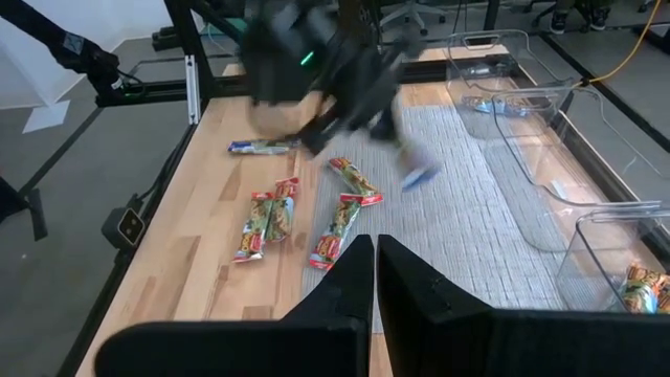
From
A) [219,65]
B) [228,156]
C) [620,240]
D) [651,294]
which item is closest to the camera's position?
[651,294]

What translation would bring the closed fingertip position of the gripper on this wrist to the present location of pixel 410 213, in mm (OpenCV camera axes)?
(97, 20, 416)

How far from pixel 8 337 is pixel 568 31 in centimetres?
435.0

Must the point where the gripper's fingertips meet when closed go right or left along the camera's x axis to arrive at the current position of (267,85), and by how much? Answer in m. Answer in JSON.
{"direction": "left", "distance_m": 0.076}

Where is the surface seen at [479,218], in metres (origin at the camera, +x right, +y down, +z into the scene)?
(0.208, 0.045, 0.508)

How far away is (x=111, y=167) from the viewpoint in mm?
2023

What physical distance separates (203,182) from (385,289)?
0.580 metres

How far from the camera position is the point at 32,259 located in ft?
5.195

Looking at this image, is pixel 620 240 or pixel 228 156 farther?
pixel 228 156

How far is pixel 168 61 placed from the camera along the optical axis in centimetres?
304.7

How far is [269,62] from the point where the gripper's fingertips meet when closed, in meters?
0.225

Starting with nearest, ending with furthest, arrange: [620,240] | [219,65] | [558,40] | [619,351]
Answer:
[619,351] → [620,240] → [219,65] → [558,40]

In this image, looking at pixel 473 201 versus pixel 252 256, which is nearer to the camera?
pixel 252 256

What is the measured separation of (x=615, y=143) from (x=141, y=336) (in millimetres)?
718

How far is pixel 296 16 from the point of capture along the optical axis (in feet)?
0.959

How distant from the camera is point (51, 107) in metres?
2.579

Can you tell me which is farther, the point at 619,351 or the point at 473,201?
the point at 473,201

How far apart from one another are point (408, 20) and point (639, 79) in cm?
197.5

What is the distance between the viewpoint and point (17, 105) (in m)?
2.529

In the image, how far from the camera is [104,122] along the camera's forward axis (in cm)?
239.5

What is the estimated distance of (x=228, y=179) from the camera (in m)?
0.607

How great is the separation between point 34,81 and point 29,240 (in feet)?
4.674

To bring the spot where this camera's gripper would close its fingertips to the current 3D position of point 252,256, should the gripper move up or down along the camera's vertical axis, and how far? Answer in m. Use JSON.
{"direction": "down", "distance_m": 0.076}

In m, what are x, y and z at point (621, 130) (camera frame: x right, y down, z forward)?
(1.720, -0.355, 2.058)

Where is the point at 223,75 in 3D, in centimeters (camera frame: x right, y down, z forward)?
(-30.1, -28.6, 85.8)

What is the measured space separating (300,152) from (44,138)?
2585mm

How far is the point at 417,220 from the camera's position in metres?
0.514
